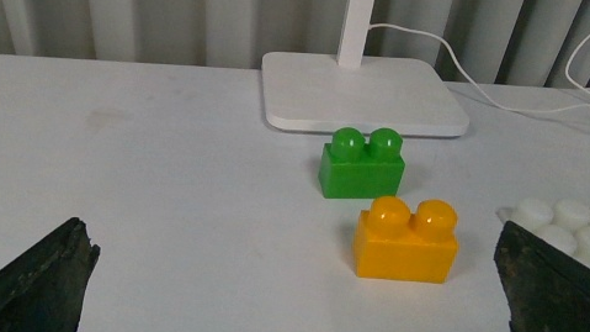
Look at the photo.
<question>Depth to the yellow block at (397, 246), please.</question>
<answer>~0.332 m</answer>
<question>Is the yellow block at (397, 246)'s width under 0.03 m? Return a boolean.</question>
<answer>false</answer>
